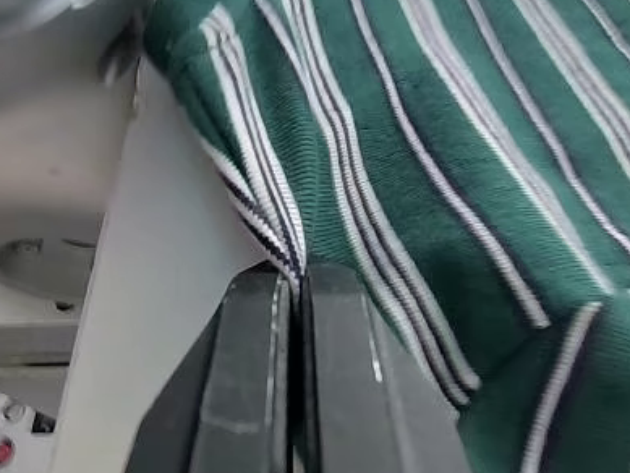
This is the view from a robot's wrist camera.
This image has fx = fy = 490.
What distance is the surface at x=629, y=59 from the camera at?
Answer:
Approximately 0.171 m.
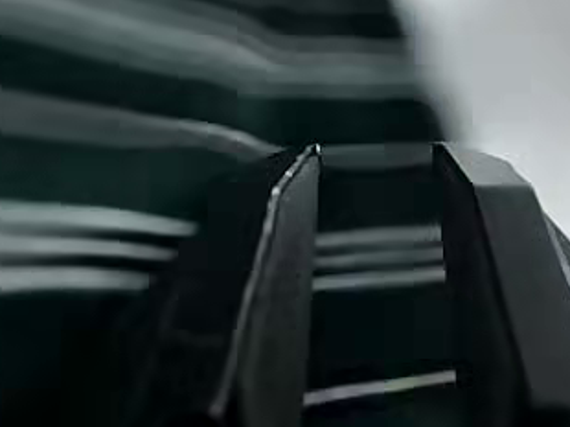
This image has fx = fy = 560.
What distance is the surface at x=133, y=151 from the camera at?
Answer:
Approximately 0.094 m.
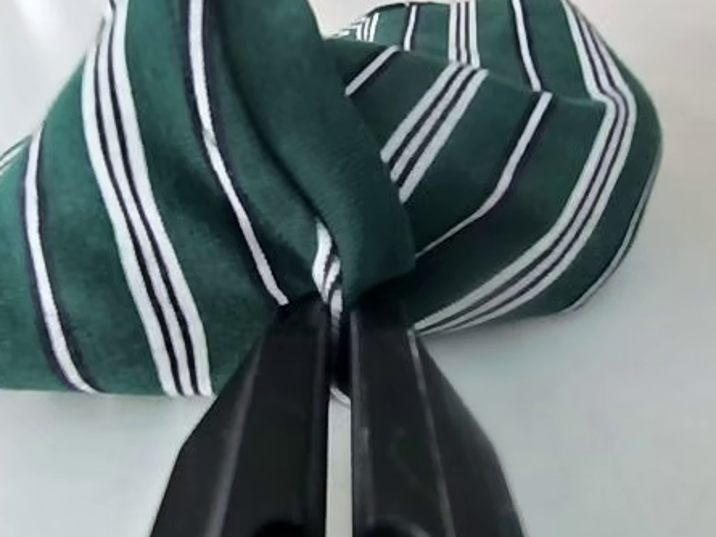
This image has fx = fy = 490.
What distance is the surface at x=86, y=320 from the camera at?
Answer:
Approximately 0.099 m.
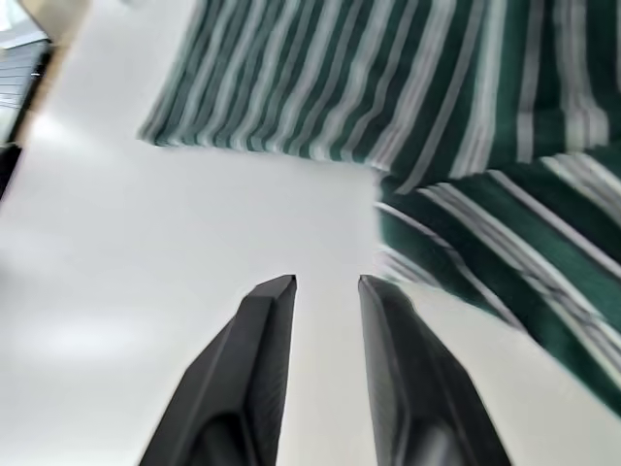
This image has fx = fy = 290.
What distance is the surface at x=362, y=80 from the camera at?
Answer:
Approximately 0.183 m.
